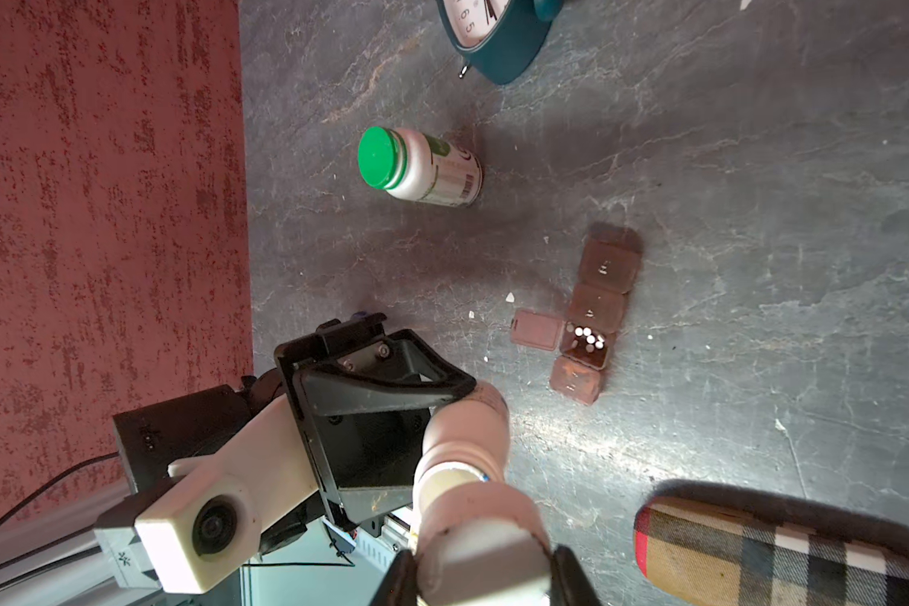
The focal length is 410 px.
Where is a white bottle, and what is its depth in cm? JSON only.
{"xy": [412, 165], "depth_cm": 31.0}
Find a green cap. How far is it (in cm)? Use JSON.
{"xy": [380, 148], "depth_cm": 29.9}
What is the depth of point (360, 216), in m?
0.49
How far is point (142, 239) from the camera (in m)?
0.61
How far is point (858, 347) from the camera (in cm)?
23.7
